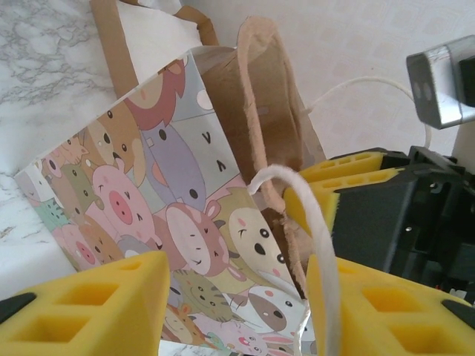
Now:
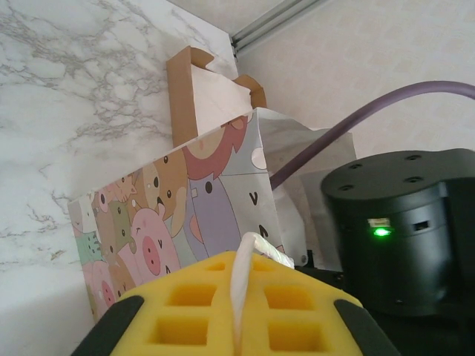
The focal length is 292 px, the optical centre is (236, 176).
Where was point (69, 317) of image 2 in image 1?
hidden
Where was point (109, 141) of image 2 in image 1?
[39, 104]
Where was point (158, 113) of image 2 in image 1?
[91, 64]
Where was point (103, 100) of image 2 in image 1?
[19, 58]
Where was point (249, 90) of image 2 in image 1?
[195, 23]
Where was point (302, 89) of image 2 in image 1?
[253, 15]
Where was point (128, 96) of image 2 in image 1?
[49, 49]
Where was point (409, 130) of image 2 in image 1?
[367, 46]
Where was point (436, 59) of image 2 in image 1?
out of view
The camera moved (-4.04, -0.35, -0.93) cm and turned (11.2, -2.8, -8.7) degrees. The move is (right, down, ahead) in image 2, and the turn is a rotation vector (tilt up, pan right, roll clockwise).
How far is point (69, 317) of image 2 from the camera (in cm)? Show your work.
In image 1: hidden, so can't triangulate
Depth by eye ≈ 28.3 cm
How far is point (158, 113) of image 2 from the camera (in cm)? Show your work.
In image 1: (91, 64)
Lens distortion: small
With the camera's turn undone = (91, 64) rotated by (-11.2, 2.8, 8.7) degrees = (129, 109)
Disparity in x = 129 − 158 = -29 px
Pixels from centre = 129 − 236 = -107 px
Depth = (focal length × move right − pixels from centre × move ahead) / disparity = (292 × (-4.04) − (-107) × (-0.93)) / (-29) = (-1179.68 − 99.51) / (-29) = -1279.19 / (-29) = 44.1 cm
